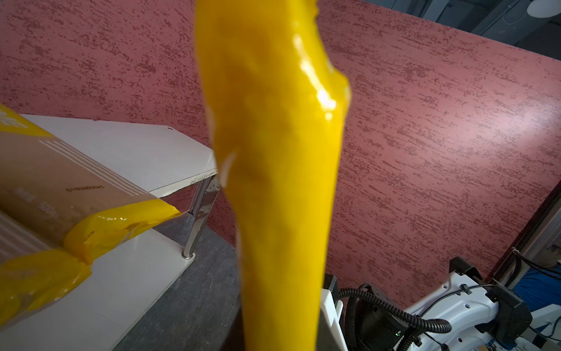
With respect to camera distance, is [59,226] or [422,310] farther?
[422,310]

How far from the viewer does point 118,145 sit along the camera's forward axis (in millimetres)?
303

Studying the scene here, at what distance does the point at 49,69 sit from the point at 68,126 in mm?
130

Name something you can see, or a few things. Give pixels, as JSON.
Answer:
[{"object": "pack", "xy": [279, 182]}]

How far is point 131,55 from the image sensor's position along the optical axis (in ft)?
1.357

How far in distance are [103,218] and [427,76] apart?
0.808 metres

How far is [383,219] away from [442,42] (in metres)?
0.534

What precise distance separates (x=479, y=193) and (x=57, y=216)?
34.52 inches

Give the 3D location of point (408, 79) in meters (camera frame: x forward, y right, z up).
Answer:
(0.621, 0.410, 0.278)

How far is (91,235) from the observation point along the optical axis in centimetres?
12.6

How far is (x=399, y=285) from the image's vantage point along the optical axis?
67.3 centimetres

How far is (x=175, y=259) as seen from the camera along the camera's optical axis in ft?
1.716

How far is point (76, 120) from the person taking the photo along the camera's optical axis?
11.99 inches

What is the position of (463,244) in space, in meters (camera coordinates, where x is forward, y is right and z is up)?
(0.610, 0.575, -0.203)

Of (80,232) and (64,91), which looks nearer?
(80,232)

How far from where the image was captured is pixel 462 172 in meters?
0.597

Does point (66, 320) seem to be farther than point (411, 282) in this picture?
No

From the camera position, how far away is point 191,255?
0.556m
